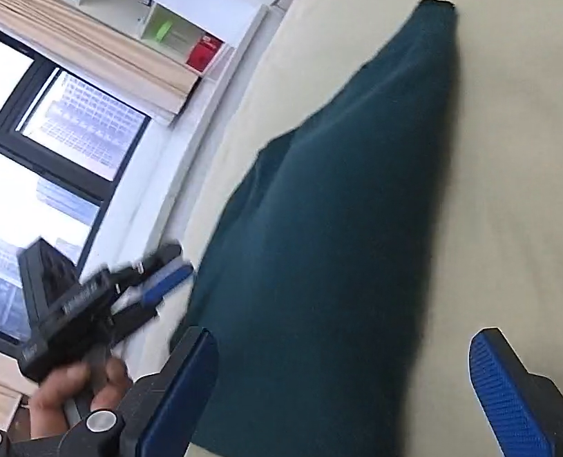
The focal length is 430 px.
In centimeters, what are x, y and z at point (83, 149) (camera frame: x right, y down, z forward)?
(-122.8, -47.7, 242.1)

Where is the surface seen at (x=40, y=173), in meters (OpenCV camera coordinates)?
(-1.470, -0.326, 2.303)

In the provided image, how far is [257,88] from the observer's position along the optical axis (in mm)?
561

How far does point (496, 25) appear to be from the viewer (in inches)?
6.62

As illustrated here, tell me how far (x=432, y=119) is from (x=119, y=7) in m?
2.593

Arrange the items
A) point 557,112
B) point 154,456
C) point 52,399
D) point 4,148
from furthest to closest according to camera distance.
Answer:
point 4,148, point 52,399, point 557,112, point 154,456

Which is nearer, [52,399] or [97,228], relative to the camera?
[52,399]

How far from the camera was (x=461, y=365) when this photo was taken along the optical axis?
0.377 ft

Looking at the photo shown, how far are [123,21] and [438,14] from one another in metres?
2.502

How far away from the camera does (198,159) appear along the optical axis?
4.946ft

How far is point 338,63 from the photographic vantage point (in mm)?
330

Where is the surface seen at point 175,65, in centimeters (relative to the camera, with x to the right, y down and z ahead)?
(-63.3, -93.4, 233.2)

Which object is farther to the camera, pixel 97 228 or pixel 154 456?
pixel 97 228

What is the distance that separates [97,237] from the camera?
231.3cm

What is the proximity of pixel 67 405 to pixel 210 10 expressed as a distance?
1.985 meters

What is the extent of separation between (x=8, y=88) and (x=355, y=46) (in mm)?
2696

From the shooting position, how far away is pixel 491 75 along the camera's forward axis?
15.7 centimetres

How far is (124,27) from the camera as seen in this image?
222.7 cm

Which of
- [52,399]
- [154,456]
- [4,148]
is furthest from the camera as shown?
[4,148]

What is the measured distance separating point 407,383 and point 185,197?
1.399 metres

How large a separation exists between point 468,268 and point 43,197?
8.762ft

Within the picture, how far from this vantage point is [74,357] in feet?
0.968

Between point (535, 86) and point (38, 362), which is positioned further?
point (38, 362)
